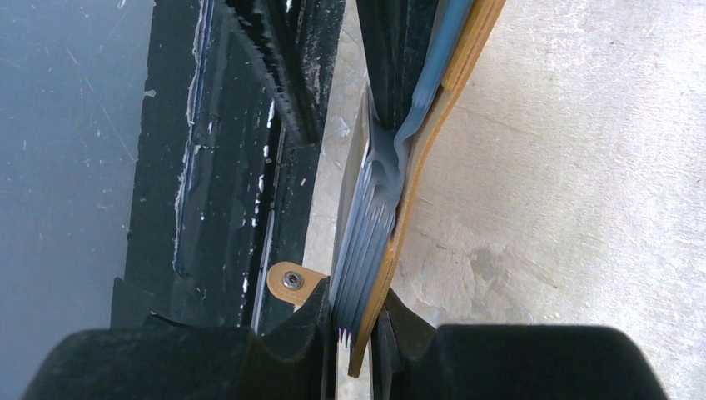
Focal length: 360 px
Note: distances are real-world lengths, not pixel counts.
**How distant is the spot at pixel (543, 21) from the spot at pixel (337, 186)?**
approximately 5.2 inches

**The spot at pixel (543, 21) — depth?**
approximately 6.5 inches

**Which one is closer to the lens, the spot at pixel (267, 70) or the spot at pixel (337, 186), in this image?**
the spot at pixel (267, 70)

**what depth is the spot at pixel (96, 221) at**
approximately 11.4 inches

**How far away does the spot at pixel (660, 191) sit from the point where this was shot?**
approximately 6.0 inches

